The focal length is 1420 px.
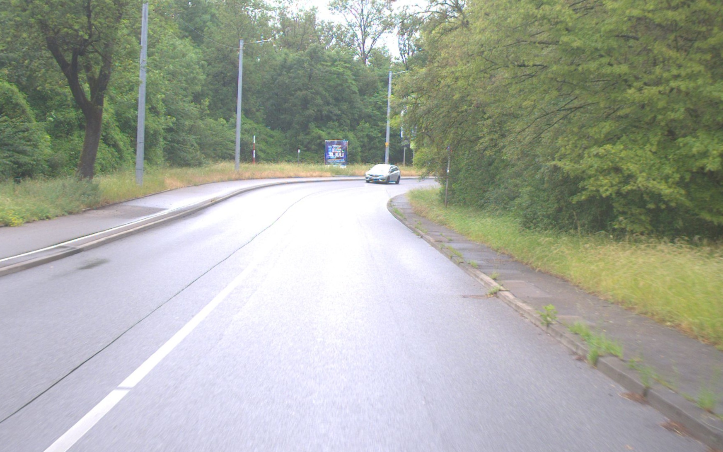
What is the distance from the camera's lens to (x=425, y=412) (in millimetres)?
10188

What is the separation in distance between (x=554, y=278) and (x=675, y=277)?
307 inches

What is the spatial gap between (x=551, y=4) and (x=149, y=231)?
13852 millimetres

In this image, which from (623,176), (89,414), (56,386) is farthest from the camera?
(623,176)

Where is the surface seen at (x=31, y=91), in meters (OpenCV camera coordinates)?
(-13.88, -5.62, 59.66)

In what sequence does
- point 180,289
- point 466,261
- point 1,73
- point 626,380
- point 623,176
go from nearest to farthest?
point 626,380
point 180,289
point 623,176
point 466,261
point 1,73

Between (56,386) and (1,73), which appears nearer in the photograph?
(56,386)

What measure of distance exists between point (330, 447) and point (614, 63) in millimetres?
17656

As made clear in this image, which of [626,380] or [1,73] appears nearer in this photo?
[626,380]

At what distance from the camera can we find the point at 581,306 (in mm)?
18215

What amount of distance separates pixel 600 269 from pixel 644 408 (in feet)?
35.5

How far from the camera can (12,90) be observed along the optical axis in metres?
59.4

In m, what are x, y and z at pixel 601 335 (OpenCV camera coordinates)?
(2.38, 1.08, 14.09)

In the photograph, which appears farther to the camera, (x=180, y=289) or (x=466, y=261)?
(x=466, y=261)

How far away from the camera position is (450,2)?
5644 centimetres

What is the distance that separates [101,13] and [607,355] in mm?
34009

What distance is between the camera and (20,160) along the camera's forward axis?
55709 mm

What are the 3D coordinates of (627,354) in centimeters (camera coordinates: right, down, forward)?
(236, 113, 1257)

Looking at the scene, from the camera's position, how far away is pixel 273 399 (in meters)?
10.6

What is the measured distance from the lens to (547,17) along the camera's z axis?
2533 centimetres

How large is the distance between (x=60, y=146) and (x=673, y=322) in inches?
1901

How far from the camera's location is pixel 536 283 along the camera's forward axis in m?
22.2

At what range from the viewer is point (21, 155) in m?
56.4
